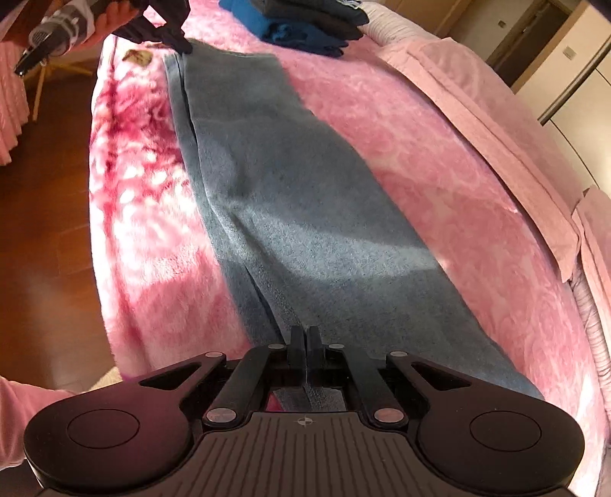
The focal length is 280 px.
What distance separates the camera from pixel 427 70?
0.56m

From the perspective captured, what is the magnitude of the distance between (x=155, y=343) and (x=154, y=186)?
0.377 ft

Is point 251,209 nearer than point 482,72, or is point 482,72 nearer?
point 251,209

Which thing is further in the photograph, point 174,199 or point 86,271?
point 86,271

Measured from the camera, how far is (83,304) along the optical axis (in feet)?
1.80

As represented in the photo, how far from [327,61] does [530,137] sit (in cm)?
52.4

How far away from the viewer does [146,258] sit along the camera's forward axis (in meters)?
0.16

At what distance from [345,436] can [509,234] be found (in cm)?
52.9

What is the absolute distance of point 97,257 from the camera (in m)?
0.16

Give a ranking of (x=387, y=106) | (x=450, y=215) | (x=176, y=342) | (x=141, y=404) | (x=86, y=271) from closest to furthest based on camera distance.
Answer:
(x=141, y=404) → (x=176, y=342) → (x=450, y=215) → (x=387, y=106) → (x=86, y=271)

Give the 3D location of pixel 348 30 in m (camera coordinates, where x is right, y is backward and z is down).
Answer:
(0.096, -0.470, -0.530)

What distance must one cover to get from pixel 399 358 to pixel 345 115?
0.36m

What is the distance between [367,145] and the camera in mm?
337

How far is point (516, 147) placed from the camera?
483 millimetres

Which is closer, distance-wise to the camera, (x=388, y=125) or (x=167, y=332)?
(x=167, y=332)

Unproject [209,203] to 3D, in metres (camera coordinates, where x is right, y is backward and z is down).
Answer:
(-0.066, -0.185, -0.043)

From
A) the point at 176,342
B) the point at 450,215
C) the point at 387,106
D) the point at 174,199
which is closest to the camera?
the point at 176,342

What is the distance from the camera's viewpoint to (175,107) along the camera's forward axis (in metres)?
0.23

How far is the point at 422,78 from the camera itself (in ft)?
1.91

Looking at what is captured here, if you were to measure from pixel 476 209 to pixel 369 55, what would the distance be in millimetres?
567

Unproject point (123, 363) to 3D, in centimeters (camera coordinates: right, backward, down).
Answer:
(-10.9, -13.8, 5.8)

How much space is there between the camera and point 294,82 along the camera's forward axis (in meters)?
0.35

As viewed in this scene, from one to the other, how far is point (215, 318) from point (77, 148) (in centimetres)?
105.4
